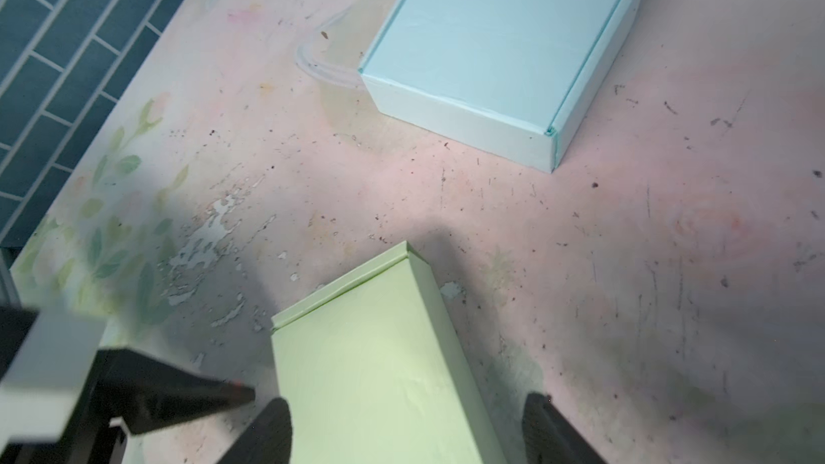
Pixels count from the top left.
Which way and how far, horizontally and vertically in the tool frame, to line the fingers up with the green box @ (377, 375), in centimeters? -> The sideways and vertical offset from the gripper's axis to the green box @ (377, 375) is 1.1 centimeters to the left and 6.3 centimeters down.
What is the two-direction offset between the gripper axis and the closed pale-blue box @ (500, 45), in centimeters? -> You'd move 6.5 centimeters to the right and 8.3 centimeters up.
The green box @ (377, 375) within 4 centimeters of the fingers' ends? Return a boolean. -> False
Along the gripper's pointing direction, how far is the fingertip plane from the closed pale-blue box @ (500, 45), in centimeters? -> Close to 17.3 centimeters.
